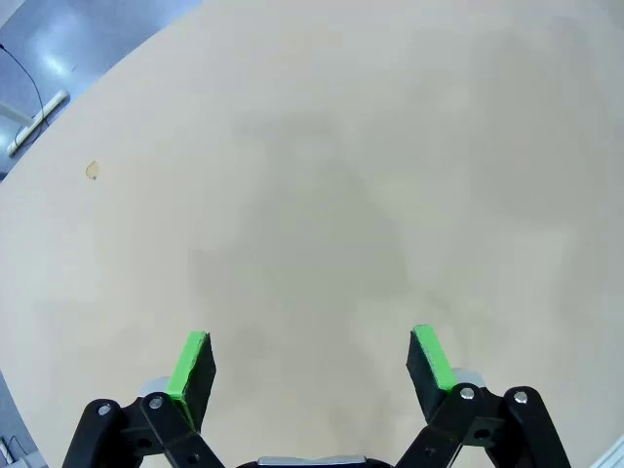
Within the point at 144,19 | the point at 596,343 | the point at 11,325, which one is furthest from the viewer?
the point at 144,19

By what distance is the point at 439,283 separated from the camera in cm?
24.3

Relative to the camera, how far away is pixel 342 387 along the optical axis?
9.54 inches

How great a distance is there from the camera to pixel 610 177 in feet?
0.758

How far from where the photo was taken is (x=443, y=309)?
240 mm

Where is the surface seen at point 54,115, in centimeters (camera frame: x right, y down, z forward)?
(-131.9, -64.4, 139.8)

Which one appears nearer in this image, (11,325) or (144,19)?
(11,325)

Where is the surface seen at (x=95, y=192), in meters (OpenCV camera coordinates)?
(-0.202, -0.045, 0.287)

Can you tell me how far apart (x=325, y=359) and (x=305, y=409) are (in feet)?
0.141

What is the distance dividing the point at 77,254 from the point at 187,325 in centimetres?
13.5

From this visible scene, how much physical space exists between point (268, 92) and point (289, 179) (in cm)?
8.1

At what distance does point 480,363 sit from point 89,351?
0.332m

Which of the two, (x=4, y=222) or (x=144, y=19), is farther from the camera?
(x=144, y=19)

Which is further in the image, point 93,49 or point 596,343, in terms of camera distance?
point 93,49

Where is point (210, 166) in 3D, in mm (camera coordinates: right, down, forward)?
(-81, -60, 274)

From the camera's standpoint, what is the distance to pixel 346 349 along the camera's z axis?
245 millimetres

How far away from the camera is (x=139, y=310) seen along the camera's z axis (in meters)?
0.268

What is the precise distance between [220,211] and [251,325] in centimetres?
9.0

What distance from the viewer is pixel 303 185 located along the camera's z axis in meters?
0.263

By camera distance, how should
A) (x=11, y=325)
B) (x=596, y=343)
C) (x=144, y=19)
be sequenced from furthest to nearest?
1. (x=144, y=19)
2. (x=11, y=325)
3. (x=596, y=343)

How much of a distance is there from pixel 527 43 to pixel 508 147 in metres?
0.123

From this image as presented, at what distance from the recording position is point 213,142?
0.276 metres

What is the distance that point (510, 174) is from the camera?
244 mm
